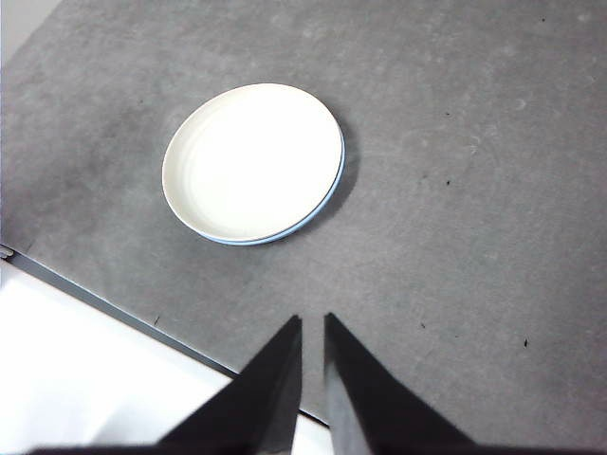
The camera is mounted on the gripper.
How much is the width of the white plate?
Answer:
~8 inches
Looking at this photo, what's the depth of the white plate?
Answer:
~19 inches
